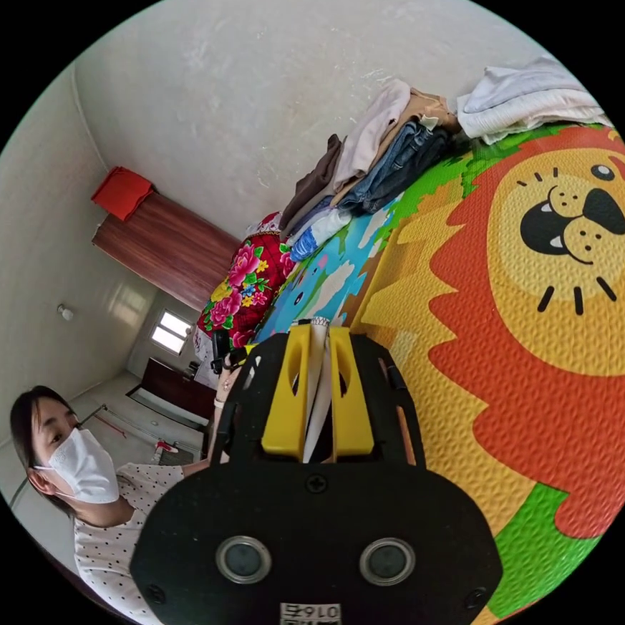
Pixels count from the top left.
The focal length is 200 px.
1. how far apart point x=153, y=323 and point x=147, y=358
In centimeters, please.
88.6 centimeters
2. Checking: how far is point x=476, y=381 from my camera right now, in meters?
0.105 meters
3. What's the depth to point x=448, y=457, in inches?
3.6 inches
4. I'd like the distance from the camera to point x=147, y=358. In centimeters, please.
404.0 centimeters
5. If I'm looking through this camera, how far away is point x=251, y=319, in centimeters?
101.4 centimeters
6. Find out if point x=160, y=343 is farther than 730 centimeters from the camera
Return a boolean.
false
